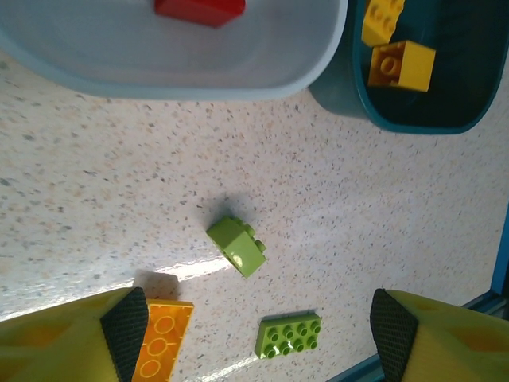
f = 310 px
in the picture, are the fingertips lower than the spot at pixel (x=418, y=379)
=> No
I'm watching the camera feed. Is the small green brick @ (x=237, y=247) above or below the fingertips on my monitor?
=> Above
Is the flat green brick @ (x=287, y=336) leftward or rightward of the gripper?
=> Right
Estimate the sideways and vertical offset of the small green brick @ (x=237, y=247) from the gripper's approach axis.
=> Left 1.4 centimeters / down 5.2 centimeters
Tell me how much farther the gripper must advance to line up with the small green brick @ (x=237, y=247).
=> Around 9.6 centimeters
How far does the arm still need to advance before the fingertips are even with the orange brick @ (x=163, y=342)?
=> Around 6.8 centimeters
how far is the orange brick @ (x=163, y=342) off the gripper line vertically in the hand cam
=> Down 11.0 centimeters
